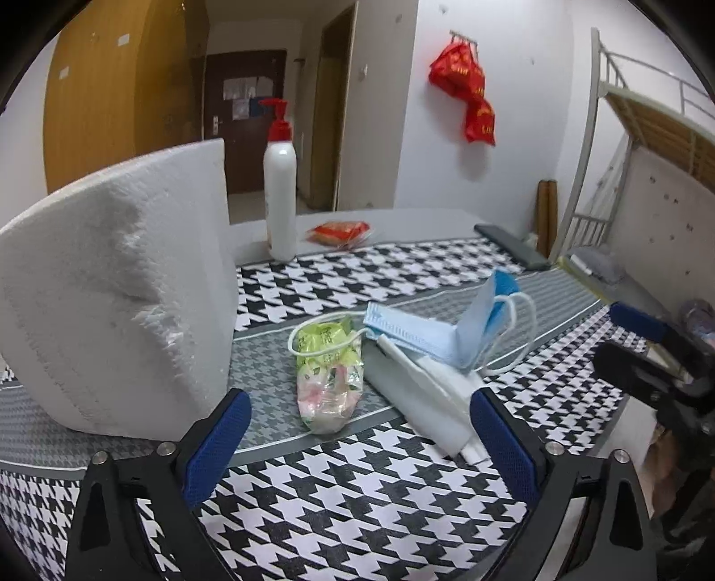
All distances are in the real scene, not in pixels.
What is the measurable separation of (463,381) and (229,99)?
386.5 cm

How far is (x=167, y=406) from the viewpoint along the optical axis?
114 millimetres

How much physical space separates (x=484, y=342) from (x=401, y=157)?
130.5 centimetres

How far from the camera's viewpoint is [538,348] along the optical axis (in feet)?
0.802

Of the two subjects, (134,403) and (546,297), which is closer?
(134,403)

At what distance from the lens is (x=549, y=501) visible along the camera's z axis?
4.4 cm

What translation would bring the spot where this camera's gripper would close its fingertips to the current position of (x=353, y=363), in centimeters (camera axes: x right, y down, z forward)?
(-0.4, -0.2, 4.3)

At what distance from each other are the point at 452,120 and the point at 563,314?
1.346 metres

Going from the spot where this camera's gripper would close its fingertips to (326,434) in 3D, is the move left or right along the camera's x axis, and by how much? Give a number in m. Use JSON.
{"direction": "left", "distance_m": 0.021}

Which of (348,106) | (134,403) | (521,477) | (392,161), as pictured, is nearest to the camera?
(521,477)

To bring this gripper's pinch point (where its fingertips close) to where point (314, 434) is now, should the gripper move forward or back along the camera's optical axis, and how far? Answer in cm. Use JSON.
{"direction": "forward", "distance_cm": 3.2}

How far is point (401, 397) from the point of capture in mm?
182

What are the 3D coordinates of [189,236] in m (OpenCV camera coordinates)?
(-0.090, -0.040, 0.122)

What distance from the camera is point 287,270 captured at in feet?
1.042

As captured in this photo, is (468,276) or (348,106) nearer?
(468,276)

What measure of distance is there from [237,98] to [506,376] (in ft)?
12.696

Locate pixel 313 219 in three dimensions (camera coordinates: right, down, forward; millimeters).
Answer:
(-80, -157, 451)

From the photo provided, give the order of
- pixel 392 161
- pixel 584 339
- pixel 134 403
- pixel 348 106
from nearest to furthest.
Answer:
pixel 134 403, pixel 584 339, pixel 392 161, pixel 348 106

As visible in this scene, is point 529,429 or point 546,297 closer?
point 529,429

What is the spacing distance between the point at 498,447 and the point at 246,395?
0.333 ft

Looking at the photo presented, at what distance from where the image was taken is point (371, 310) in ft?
0.693

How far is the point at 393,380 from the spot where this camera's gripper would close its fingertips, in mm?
65

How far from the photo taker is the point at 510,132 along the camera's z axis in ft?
4.263

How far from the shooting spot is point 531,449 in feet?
0.215

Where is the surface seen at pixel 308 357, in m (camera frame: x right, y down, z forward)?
(-0.033, 0.030, 0.174)

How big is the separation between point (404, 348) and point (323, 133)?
2.743m

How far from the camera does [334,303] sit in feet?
0.903
